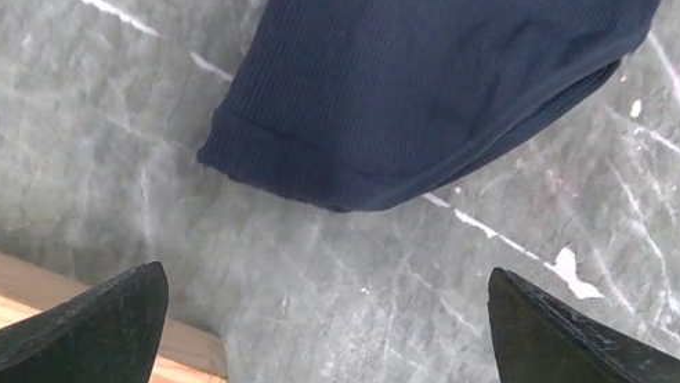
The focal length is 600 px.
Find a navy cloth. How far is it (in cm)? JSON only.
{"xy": [462, 3], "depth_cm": 24.8}
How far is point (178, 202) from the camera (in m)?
0.233
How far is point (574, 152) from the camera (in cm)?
27.2
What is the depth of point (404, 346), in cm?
26.1
